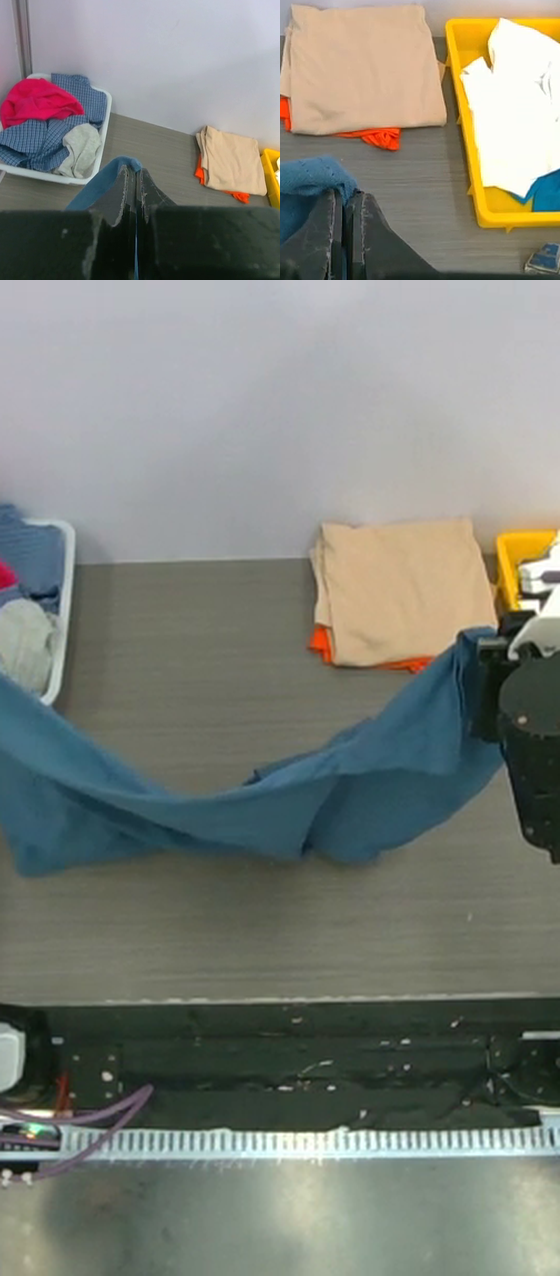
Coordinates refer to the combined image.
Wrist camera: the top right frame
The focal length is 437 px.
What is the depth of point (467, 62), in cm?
76.4
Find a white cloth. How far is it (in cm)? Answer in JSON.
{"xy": [546, 106], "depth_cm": 65.1}
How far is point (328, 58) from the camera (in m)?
0.71
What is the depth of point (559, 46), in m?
0.72
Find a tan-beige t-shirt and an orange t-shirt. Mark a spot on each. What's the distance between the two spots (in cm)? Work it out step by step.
Tan-beige t-shirt: pixel (359, 67), depth ≈ 71.2 cm
Orange t-shirt: pixel (373, 137), depth ≈ 67.1 cm
Difference in the image plane ≈ 11.8 cm
Depth difference = 71.2 - 67.1 = 4.1 cm
Straight-line distance = sqrt(difference in the image plane^2 + depth difference^2) = sqrt(11.8^2 + 4.1^2) = 12.5 cm
